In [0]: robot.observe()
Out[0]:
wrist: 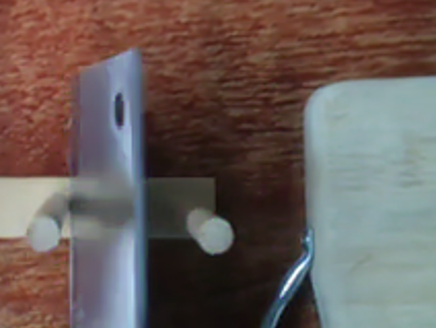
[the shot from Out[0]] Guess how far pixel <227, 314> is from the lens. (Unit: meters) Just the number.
0.347
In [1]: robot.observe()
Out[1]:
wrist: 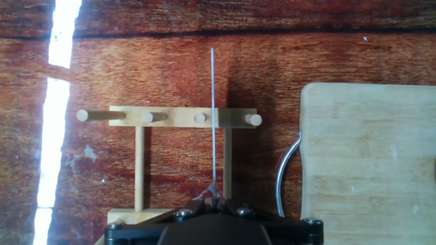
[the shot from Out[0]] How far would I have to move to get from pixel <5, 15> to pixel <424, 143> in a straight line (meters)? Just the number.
0.156
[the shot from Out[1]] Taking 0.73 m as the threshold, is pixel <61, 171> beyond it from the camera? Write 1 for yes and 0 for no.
0
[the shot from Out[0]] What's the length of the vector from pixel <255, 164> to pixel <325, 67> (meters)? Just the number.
0.044
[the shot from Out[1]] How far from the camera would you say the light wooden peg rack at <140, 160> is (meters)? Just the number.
0.333
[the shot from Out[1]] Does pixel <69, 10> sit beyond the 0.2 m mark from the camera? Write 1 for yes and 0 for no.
1
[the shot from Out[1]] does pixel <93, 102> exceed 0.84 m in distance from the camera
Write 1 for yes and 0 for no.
0
